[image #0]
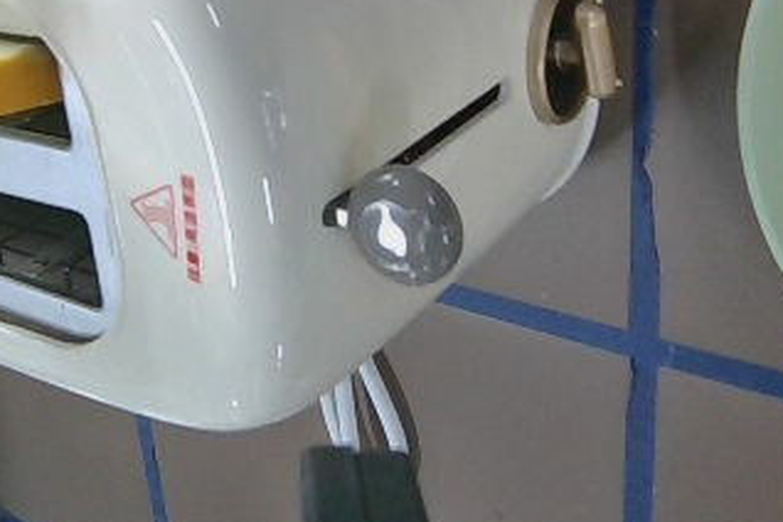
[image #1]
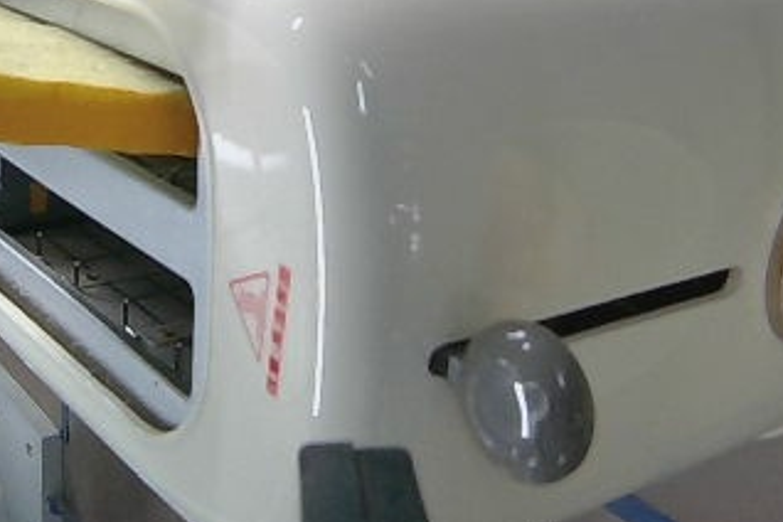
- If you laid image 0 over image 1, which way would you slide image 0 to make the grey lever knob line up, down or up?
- down
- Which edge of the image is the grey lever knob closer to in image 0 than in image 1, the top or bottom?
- top
